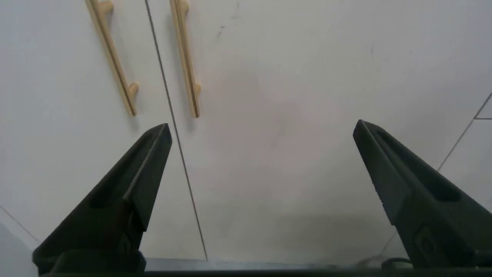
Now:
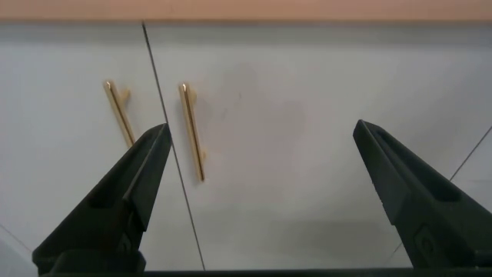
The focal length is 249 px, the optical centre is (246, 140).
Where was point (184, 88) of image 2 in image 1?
out of view
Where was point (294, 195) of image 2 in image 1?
[300, 146]
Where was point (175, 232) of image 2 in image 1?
[170, 198]
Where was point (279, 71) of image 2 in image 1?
out of view
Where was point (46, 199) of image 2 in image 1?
[28, 155]
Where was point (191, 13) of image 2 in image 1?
out of view
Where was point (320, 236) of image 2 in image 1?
[327, 201]
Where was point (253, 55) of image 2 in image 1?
out of view
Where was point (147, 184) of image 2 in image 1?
on the gripper
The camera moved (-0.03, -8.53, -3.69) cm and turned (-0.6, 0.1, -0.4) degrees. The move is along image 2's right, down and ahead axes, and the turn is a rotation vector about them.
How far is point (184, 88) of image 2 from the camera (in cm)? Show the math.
Same point in image 1: out of view, so can't triangulate
Depth by eye: about 25.8 cm
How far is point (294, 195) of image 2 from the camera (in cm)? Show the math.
Same point in image 1: (300, 146)
Lens distortion: small
With the camera's turn undone = (300, 146) rotated by (0.6, -0.1, 0.4) degrees = (300, 144)
Disparity in y = 144 - 195 = -51 px
Pixels from centre = 144 - 140 = 4 px
Depth = (focal length * move down - pixels from centre * move ahead) / disparity = (249 * (-8.53) - 4 * (-3.69)) / (-51) = (-2123.97 - (-14.76)) / (-51) = -2109.21 / (-51) = 41.4 cm
